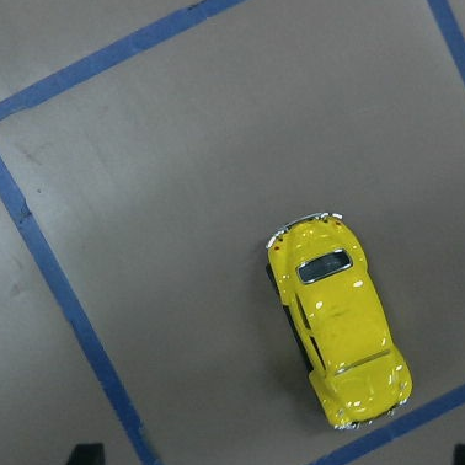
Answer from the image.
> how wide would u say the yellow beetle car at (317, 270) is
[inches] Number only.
1.7
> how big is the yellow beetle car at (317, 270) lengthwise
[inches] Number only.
4.1
